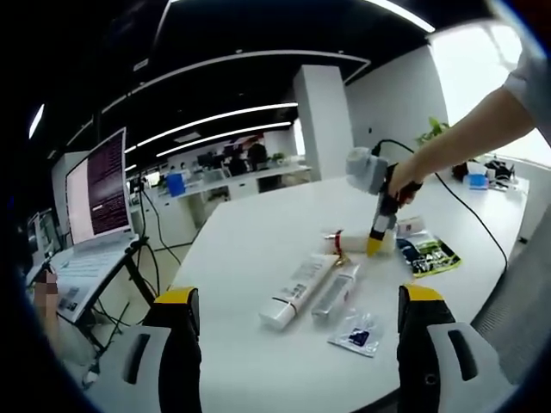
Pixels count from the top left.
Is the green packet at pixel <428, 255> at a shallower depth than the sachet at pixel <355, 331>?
No.
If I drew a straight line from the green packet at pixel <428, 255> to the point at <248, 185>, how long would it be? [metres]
It comes to 2.293 metres.
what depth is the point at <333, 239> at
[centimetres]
Approximately 42.5 centimetres.
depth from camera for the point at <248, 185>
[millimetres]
The point at <248, 185> sits about 2357 millimetres away.
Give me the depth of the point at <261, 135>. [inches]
It's about 186.7 inches away.
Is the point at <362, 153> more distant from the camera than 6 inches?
Yes.
